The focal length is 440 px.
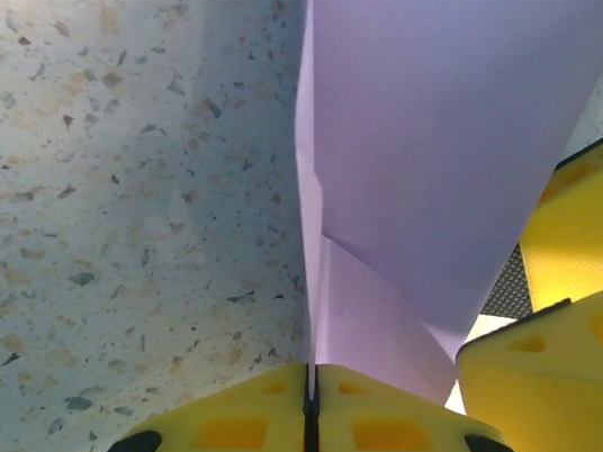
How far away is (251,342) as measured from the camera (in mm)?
106

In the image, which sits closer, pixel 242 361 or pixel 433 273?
pixel 242 361

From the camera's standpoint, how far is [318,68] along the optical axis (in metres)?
0.108

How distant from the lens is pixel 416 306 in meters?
0.128

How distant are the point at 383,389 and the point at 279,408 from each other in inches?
0.74

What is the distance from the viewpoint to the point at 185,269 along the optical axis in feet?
0.321

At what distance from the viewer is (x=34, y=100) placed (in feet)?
0.273

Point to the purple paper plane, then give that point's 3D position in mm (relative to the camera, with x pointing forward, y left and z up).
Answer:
(441,125), at (123, -40, 29)

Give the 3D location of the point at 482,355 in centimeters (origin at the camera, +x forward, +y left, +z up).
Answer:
(7.6, -3.2, -2.3)

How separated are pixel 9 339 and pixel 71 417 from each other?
0.069 ft

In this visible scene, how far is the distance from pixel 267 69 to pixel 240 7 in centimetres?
1.4

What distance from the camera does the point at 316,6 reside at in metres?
0.105

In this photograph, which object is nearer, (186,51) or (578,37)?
(186,51)

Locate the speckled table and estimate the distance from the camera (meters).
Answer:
(93,181), 0.089 meters

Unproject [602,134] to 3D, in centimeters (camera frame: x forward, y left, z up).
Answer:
(15.1, -10.5, 3.2)

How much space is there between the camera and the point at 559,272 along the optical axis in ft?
0.362

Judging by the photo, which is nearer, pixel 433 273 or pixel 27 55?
pixel 27 55

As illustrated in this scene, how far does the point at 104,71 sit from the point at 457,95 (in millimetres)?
92

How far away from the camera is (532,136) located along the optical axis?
13.6cm
